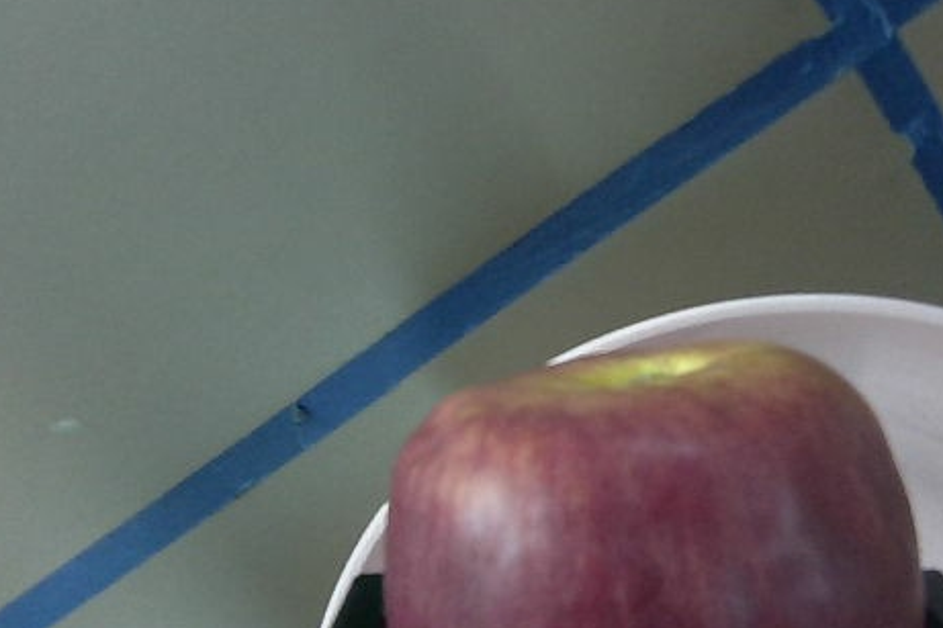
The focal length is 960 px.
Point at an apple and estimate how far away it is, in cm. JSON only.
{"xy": [655, 612], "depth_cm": 10.7}
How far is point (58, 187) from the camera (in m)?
0.191
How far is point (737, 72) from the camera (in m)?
0.184
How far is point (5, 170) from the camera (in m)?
0.190
